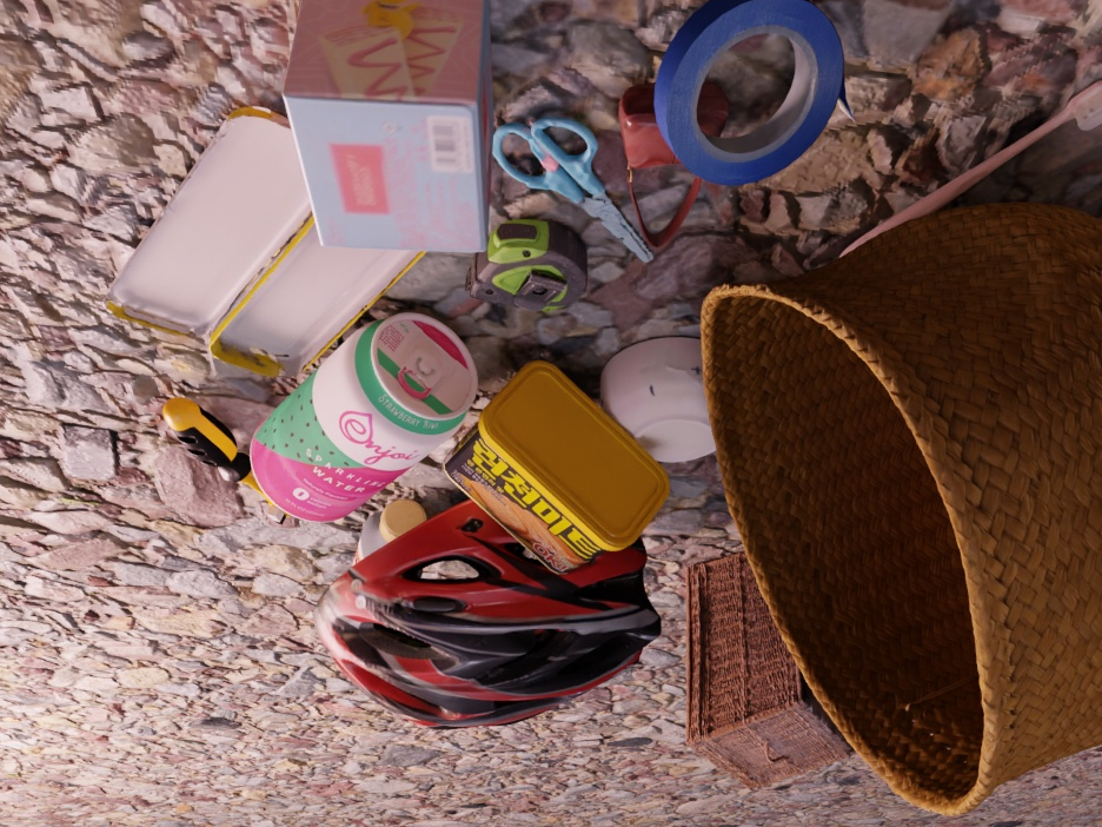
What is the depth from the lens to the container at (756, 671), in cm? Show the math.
Edges: (688, 568), (801, 774)
Real size parallel to the image plane ≈ 21.6 cm
Size in the image = √((801 − 688)² + (774 − 568)²) = 235 px
Focal length ≈ 1080 px
Distance = focal length × real size ÷ size in the image = 1080 × 21.6 ÷ 235 = 99.3 cm
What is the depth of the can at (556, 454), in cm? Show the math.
Edges: (485, 407), (633, 543)
Real size parallel to the image plane ≈ 13.9 cm
Size in the image = √((633 − 485)² + (543 − 407)²) = 201 px
Distance = focal length × real size ÷ size in the image = 1080 × 13.9 ÷ 201 = 74.7 cm
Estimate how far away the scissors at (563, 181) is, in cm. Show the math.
Edges: (492, 150), (653, 254)
Real size parallel to the image plane ≈ 10.7 cm
Size in the image = √((653 − 492)² + (254 − 150)²) = 192 px
Distance = focal length × real size ÷ size in the image = 1080 × 10.7 ÷ 192 = 60.2 cm
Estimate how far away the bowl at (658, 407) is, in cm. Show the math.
Edges: (662, 336), (662, 463)
Real size parallel to the image plane ≈ 8.8 cm
Size in the image = 463 − 336 = 127 px
Distance = focal length × real size ÷ size in the image = 1080 × 8.8 ÷ 127 = 74.8 cm
